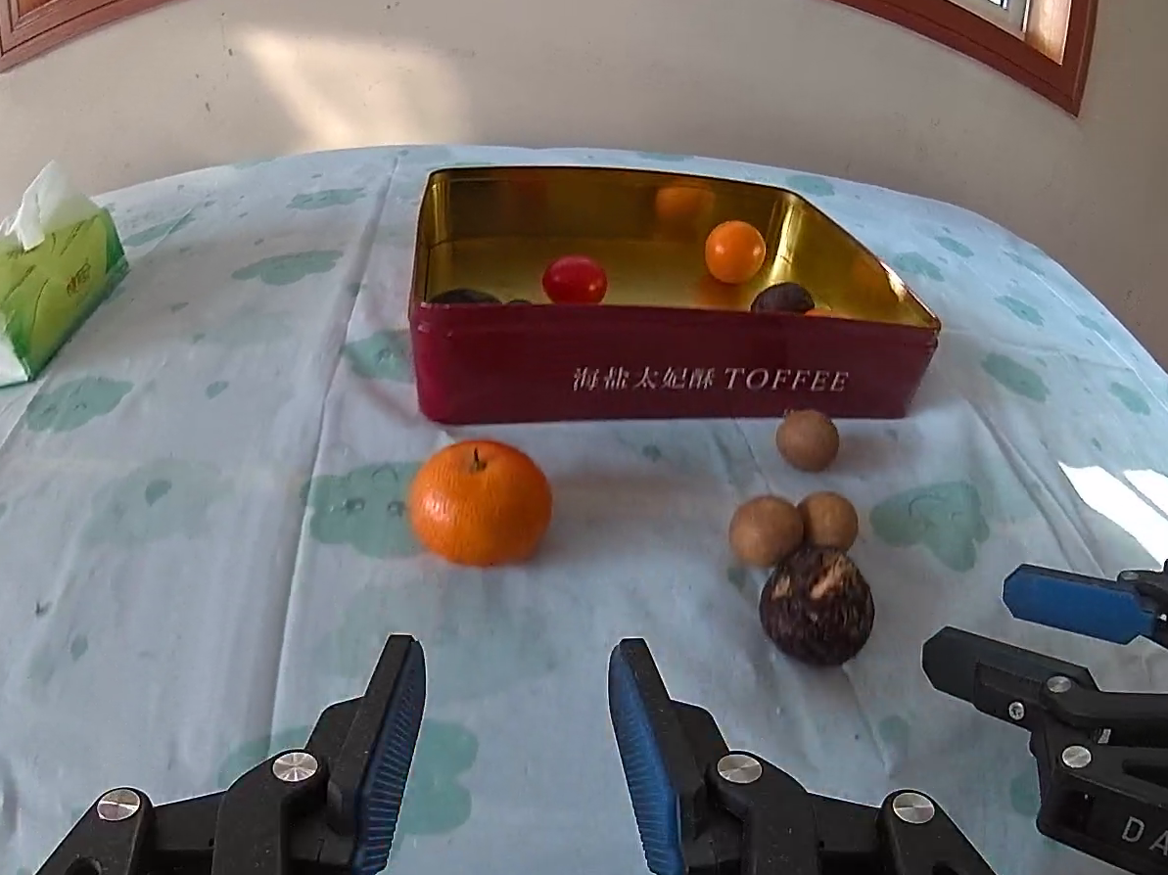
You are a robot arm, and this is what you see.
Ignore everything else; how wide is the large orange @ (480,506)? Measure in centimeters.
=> Approximately 4.2 centimeters.
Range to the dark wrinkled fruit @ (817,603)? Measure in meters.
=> Approximately 0.154 meters.
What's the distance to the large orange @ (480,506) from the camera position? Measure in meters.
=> Approximately 0.168 meters.
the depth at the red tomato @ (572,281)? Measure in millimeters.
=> Approximately 269 millimeters.
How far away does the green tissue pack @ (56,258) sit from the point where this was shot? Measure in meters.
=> Approximately 0.268 meters.
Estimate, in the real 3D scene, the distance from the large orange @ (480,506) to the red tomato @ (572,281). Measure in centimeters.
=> Approximately 14.9 centimeters.
